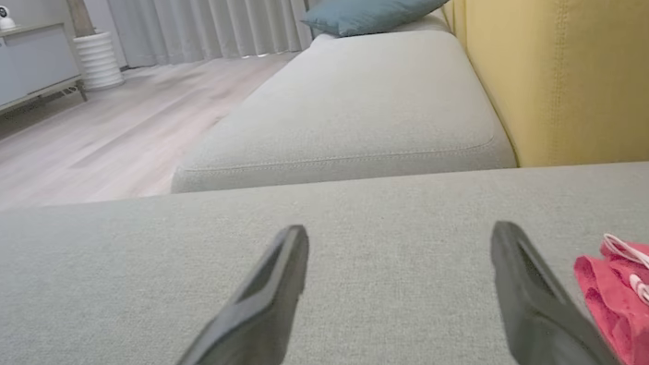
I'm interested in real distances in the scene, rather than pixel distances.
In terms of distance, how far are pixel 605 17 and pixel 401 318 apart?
44.3cm

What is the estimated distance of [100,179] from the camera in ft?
5.917

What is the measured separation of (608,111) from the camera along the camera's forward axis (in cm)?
53.3

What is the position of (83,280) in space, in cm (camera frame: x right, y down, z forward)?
(-20.1, 8.3, 41.1)

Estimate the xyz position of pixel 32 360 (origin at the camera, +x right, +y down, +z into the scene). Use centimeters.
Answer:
(-19.7, 12.2, 33.1)

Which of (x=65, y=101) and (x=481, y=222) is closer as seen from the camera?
(x=481, y=222)

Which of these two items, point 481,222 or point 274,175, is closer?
point 481,222

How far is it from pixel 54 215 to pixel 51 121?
2593 millimetres

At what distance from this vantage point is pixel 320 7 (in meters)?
1.913

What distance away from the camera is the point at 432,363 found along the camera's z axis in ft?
0.833

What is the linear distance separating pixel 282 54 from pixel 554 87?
11.188 feet

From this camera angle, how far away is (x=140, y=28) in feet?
13.481

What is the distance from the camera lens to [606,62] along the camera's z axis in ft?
1.676

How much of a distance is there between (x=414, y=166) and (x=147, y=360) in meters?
0.462

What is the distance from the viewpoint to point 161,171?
1.774 meters

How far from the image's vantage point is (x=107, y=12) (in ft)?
13.247

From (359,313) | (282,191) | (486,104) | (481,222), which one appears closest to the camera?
(359,313)

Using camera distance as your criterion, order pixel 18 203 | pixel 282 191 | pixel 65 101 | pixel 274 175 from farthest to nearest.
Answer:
pixel 65 101
pixel 18 203
pixel 274 175
pixel 282 191

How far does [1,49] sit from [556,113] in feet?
9.652

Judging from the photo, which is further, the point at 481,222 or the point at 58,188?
the point at 58,188

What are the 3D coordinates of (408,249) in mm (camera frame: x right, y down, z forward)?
(67, 54, 355)

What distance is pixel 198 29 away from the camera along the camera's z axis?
157.94 inches

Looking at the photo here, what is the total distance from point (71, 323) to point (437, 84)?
74.8 centimetres
